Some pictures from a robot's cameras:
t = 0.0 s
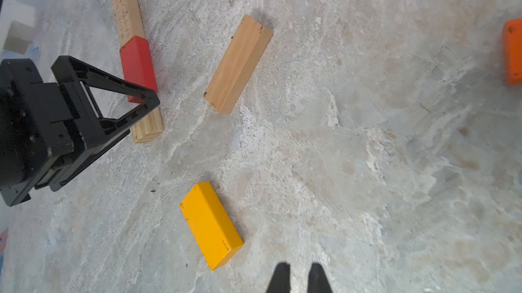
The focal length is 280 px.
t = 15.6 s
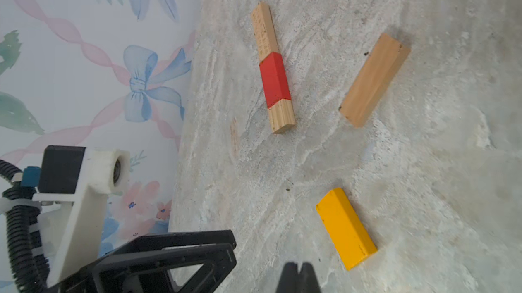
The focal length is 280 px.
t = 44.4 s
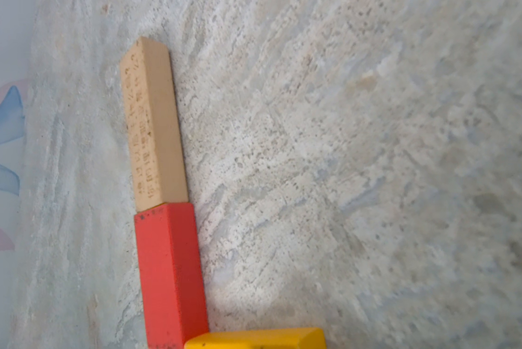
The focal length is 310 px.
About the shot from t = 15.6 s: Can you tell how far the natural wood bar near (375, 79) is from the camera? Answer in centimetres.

It's roughly 24.3 cm from the lens.

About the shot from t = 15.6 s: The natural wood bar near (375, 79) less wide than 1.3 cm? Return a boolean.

false

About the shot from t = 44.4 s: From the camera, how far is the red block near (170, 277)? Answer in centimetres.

It's 13.4 cm away.

